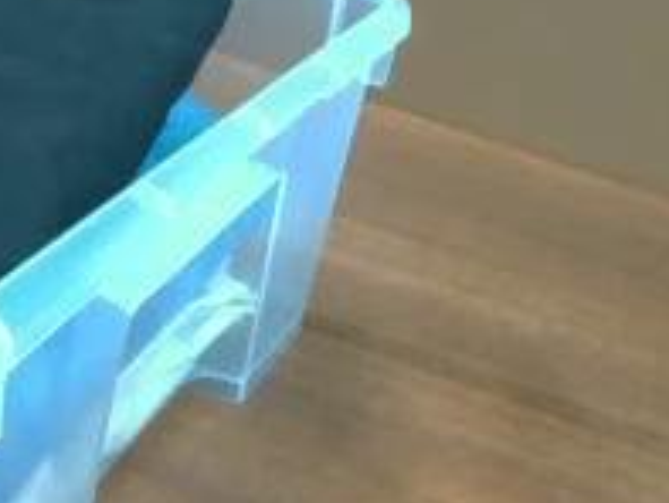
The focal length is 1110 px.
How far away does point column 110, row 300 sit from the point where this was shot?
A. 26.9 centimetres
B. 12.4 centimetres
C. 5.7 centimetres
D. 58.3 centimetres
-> A
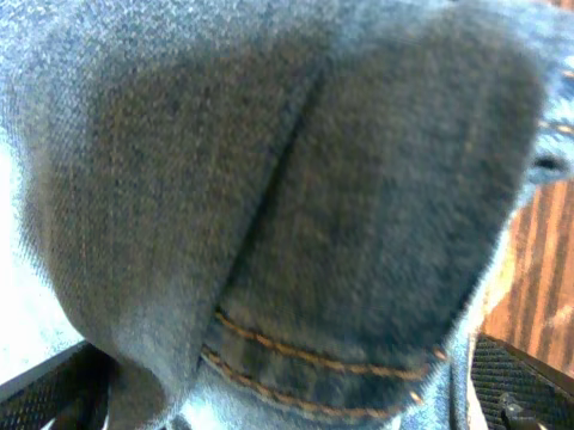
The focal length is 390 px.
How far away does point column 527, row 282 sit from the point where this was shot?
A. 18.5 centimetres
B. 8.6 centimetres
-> B
